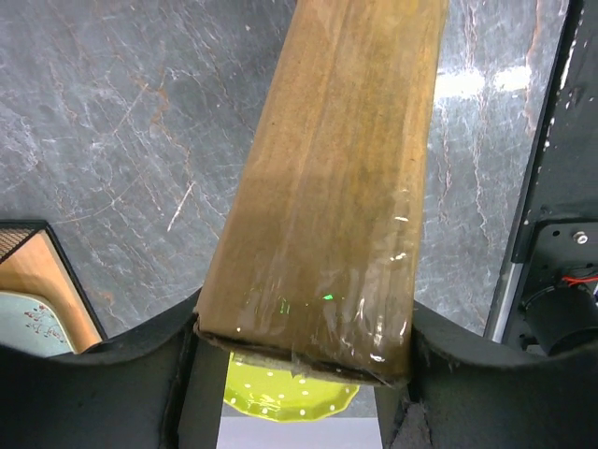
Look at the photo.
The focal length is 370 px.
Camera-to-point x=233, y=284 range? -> 3.5 inches
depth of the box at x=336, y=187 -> 3.7 inches
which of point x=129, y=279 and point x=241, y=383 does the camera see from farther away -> Point x=241, y=383
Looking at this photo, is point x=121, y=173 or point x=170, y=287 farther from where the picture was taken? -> Point x=170, y=287
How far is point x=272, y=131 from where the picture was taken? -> 3.9 inches
